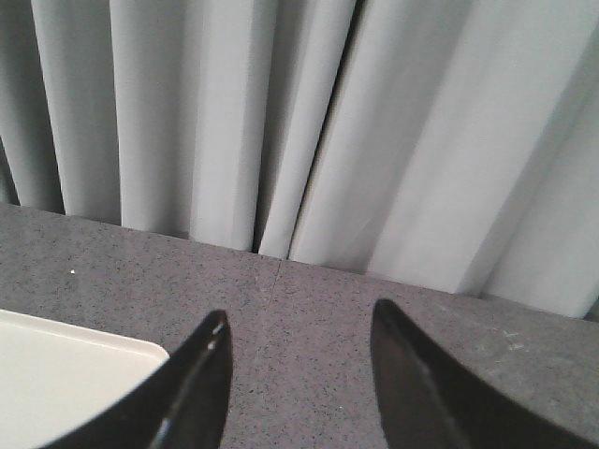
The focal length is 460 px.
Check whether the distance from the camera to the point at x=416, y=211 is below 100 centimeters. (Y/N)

Y

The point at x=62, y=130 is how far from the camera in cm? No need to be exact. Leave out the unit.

59

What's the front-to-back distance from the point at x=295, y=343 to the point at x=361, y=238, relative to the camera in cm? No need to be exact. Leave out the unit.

13

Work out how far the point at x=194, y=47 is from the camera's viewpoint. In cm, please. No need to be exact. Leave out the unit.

53

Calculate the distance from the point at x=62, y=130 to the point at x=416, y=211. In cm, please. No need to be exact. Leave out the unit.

47

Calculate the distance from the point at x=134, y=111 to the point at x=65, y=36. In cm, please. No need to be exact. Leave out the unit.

11

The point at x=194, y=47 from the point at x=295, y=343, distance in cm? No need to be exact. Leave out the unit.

36

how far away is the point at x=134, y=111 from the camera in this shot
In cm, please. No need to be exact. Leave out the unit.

55

